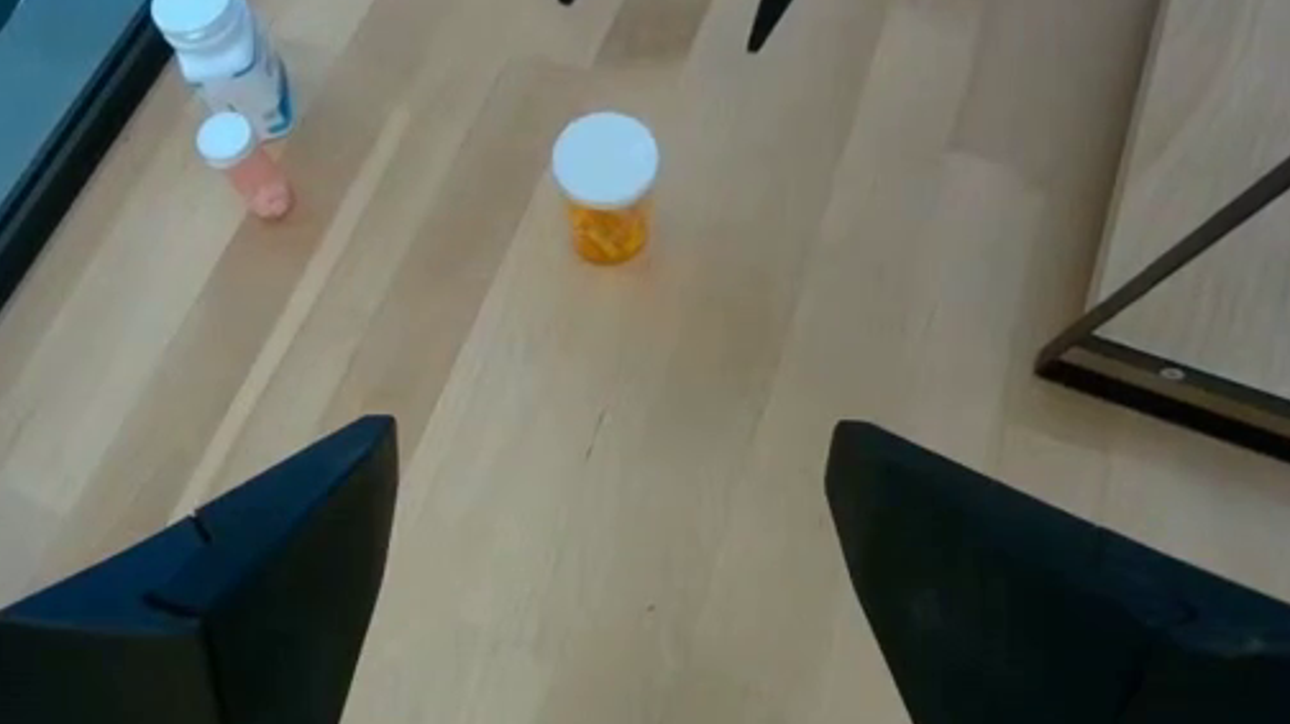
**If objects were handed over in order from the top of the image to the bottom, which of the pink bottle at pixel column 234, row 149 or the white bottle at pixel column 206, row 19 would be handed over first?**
The white bottle

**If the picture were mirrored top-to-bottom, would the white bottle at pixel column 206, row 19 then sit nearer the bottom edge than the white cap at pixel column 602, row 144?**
Yes

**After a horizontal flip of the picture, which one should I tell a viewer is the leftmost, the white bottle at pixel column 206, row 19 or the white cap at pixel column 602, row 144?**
The white cap

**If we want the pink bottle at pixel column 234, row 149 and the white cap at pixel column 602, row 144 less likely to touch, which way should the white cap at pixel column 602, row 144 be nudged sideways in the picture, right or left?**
Right

